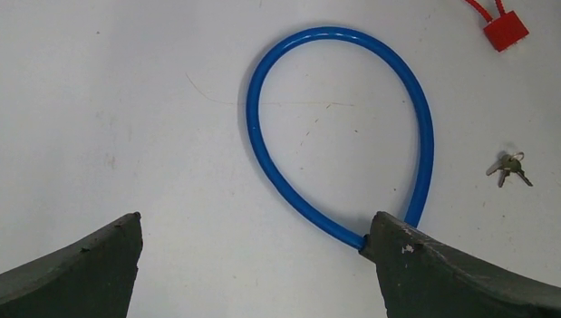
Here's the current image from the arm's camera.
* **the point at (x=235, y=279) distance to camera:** 32.8 centimeters
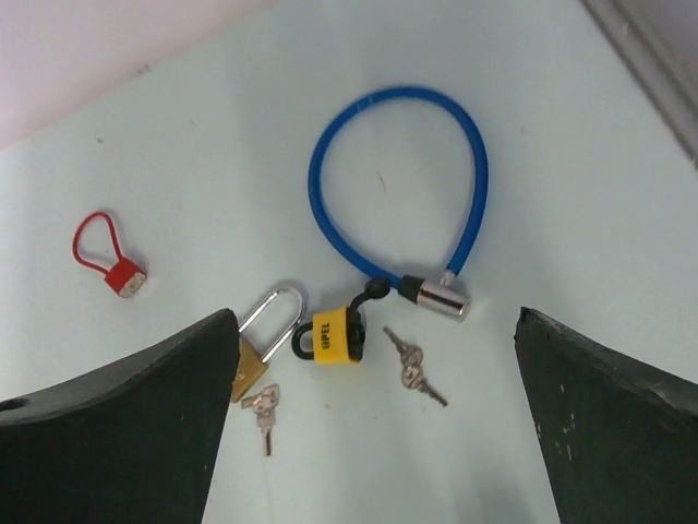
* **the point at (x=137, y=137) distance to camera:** 60.5 centimeters
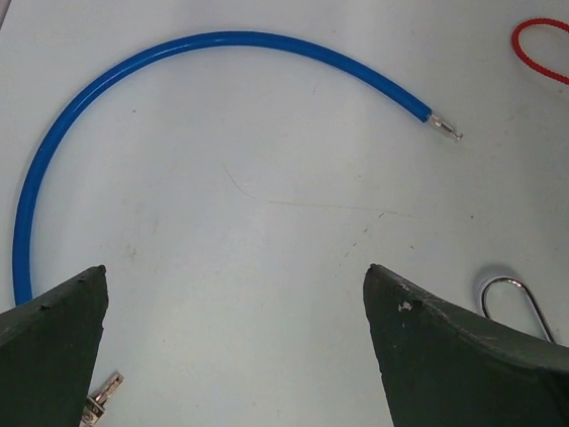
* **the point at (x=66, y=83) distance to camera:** 37.1 centimeters
